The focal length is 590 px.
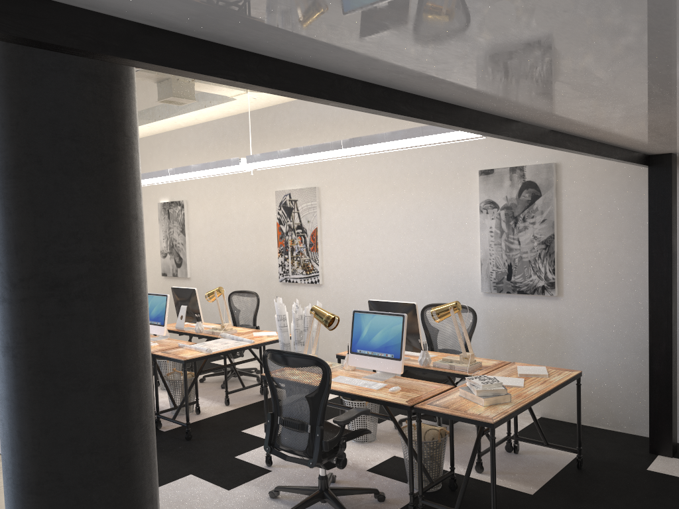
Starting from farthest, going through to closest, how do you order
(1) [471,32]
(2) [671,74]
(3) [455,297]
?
(3) [455,297] → (2) [671,74] → (1) [471,32]

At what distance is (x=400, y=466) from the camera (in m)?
4.45

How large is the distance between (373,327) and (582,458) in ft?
5.91

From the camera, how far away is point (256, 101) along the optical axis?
5.82 m

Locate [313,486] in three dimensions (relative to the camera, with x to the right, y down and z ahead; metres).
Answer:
(-0.19, 1.58, 4.16)

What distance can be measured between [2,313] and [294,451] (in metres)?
2.07

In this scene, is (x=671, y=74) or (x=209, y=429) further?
(x=209, y=429)

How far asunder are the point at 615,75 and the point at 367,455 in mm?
3570

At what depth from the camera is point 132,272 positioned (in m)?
2.10

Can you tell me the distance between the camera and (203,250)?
346 inches

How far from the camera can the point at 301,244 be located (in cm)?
734

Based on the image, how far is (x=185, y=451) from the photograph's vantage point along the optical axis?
4928mm

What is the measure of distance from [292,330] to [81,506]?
3.88m

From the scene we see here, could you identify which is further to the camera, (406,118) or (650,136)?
(650,136)

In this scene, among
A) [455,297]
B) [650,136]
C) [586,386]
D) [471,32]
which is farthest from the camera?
[455,297]

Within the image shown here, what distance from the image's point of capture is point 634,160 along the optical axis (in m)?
4.10

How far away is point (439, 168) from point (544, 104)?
3.70m

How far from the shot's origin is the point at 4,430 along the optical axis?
200cm

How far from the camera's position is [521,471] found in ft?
14.1

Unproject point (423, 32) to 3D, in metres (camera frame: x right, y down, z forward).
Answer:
(0.20, -0.55, 1.41)

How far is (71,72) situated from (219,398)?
5.01m

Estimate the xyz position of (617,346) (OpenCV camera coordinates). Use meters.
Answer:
(2.35, 0.71, 4.99)

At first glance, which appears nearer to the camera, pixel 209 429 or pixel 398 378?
pixel 398 378
